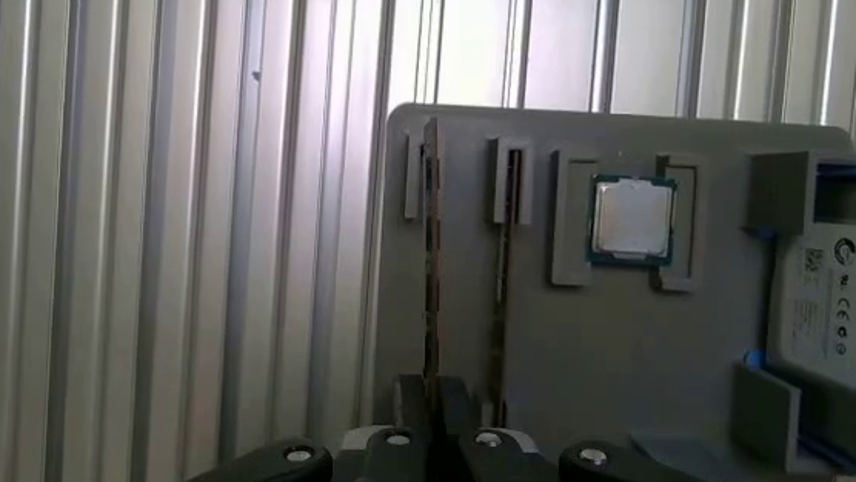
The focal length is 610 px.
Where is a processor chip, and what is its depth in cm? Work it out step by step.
Position in the image: (628, 207)
Endpoints: (629, 264), (634, 178)
Apparent size = sqrt((634 - 629)**2 + (264 - 178)**2) = 86 px
Real size ~ 3.7 cm
Distance from the camera = focal length * real size / apparent size = 610 * 3.7 / 86 = 26.2 cm
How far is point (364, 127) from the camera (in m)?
0.274
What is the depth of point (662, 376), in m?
0.271
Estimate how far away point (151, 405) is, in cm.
27.8
